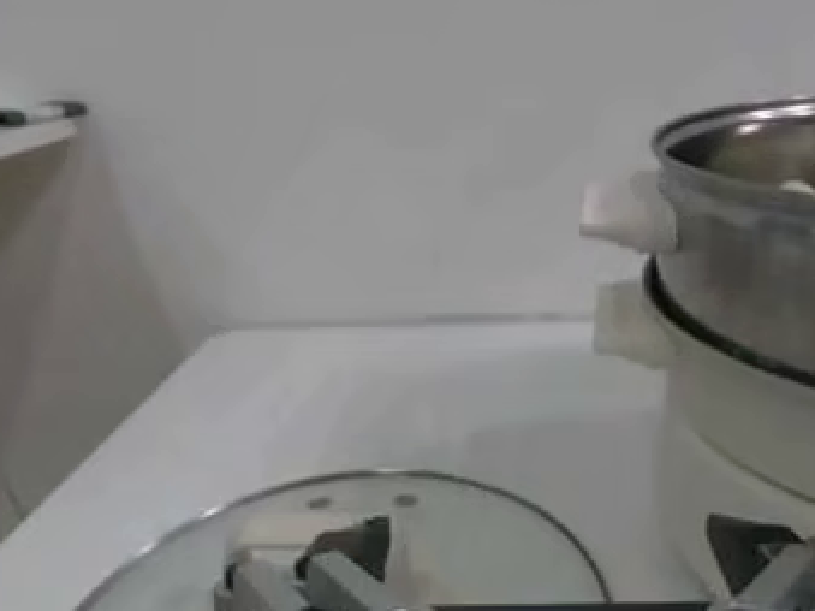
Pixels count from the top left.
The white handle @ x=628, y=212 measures 4.3 centimetres across.
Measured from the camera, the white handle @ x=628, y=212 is 36.5 centimetres away.
